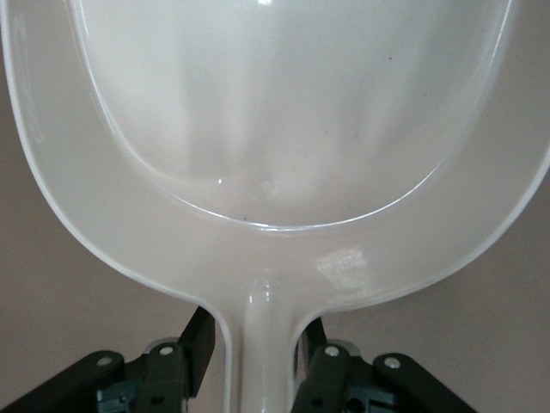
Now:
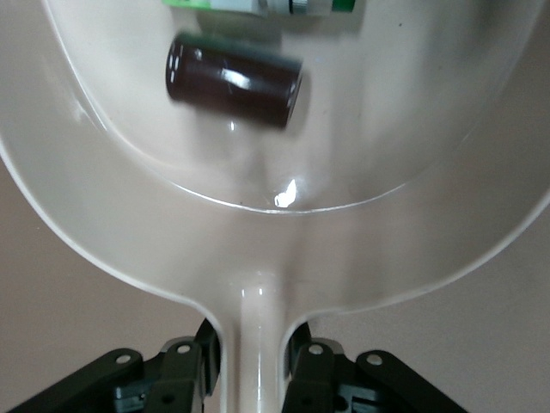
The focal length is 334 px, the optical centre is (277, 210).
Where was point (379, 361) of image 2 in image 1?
on the gripper
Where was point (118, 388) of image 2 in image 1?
on the gripper
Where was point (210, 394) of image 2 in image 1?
on the gripper
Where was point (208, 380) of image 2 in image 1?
on the gripper
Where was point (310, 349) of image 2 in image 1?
on the gripper
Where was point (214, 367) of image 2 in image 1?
on the gripper
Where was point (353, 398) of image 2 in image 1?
on the gripper
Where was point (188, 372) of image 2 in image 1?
on the gripper
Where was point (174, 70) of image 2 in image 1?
moved
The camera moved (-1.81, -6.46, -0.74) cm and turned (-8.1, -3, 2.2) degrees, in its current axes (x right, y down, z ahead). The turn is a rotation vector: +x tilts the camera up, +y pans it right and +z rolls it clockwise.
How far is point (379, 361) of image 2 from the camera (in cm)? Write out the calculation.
In image 1: it moves with the camera, so can't triangulate
Depth ≈ 10.8 cm
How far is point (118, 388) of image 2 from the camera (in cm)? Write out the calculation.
In image 1: it moves with the camera, so can't triangulate
Depth ≈ 10.2 cm
